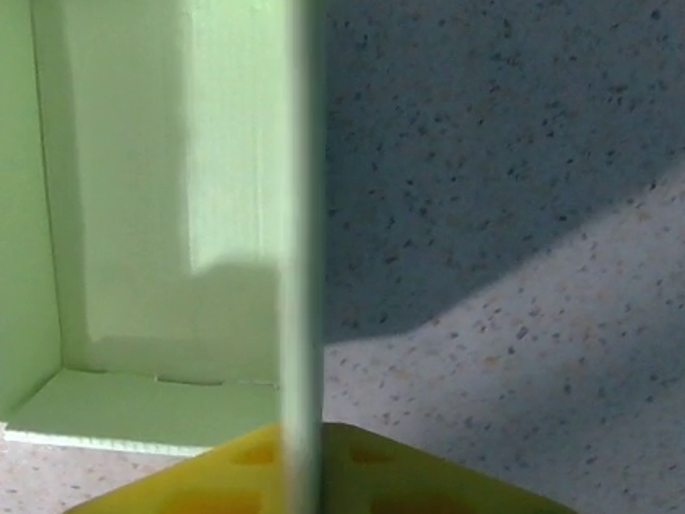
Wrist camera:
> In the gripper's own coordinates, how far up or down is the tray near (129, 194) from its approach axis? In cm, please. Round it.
down 2 cm
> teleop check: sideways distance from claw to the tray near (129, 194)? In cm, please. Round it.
left 6 cm
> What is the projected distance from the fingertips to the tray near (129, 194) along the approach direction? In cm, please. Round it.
14 cm
